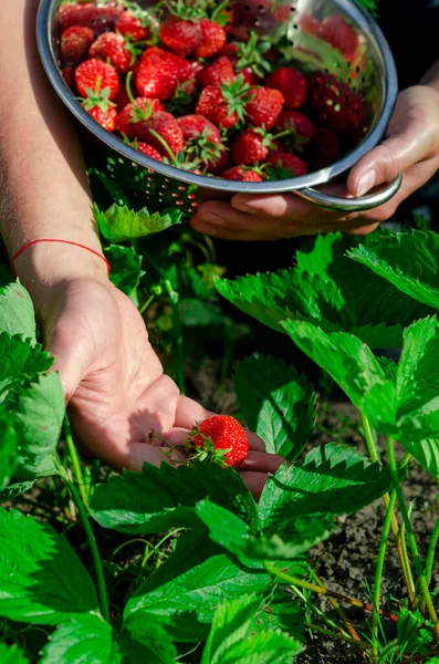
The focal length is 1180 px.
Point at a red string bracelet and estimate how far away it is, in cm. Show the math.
Location: (62, 242)
Opposite edges: (17, 251), (104, 256)
Size in the image = √((104 - 17)² + (256 - 251)²) = 87 px
True size ≈ 5.9 cm
Depth = focal length · true size / size in the image = 1180 · 5.9 / 87 = 80.0 cm
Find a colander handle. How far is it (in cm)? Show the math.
Location: (351, 201)
Opposite edges: (294, 193), (397, 192)
Size in the image = √((397 - 294)² + (193 - 192)²) = 103 px
True size ≈ 7.1 cm
Depth = focal length · true size / size in the image = 1180 · 7.1 / 103 = 81.3 cm
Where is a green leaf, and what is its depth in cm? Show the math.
Location: (168, 498)
Opposite edges: (91, 505), (246, 489)
Size in the image = √((246 - 91)² + (505 - 489)²) = 156 px
True size ≈ 8.3 cm
Depth = focal length · true size / size in the image = 1180 · 8.3 / 156 = 62.8 cm
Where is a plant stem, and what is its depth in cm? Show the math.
Location: (394, 519)
Opposite edges: (365, 415), (414, 601)
Size in the image = √((414 - 365)² + (601 - 415)²) = 192 px
True size ≈ 11.5 cm
Depth = focal length · true size / size in the image = 1180 · 11.5 / 192 = 70.7 cm
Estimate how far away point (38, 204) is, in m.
0.810
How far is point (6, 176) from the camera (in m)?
0.838
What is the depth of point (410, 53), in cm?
106.4
